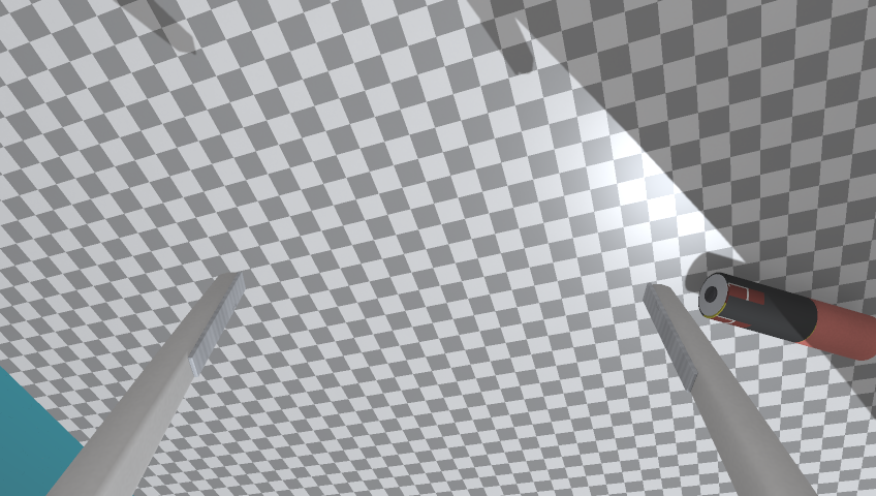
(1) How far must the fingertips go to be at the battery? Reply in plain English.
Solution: The battery is 14.5 cm away.
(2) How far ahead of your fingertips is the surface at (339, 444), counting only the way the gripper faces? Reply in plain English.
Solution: Approximately 7.8 cm.
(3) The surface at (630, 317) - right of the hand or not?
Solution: Yes
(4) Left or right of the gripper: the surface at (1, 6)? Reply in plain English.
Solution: My answer: left.
